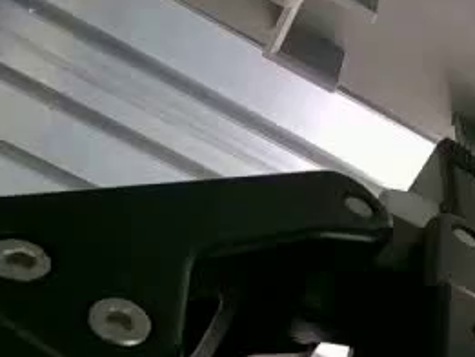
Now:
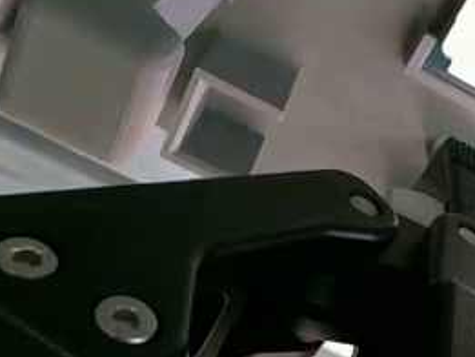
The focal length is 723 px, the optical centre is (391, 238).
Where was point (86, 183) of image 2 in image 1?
[177, 97]
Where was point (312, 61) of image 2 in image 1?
out of view
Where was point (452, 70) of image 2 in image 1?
out of view
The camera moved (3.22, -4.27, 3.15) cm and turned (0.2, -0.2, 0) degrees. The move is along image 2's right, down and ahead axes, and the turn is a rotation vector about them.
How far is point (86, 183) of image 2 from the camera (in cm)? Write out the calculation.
In image 1: (177, 97)
Lens distortion: small
Corrected for the turn = (177, 97) rotated by (-0.2, 0.2, 0) degrees = (180, 100)
Parallax in x = 180 − 86 = 94 px
Pixels from centre = 180 − 391 = -211 px
Depth = (focal length × move right − pixels from centre × move ahead) / parallax = (723 × 3.22 − (-211) × 3.15) / 94 = (2328.06 − (-664.65)) / 94 = 2992.71 / 94 = 31.8 cm
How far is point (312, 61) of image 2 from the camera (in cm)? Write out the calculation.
In image 1: out of view, so can't triangulate
Depth by eye ≈ 27.8 cm
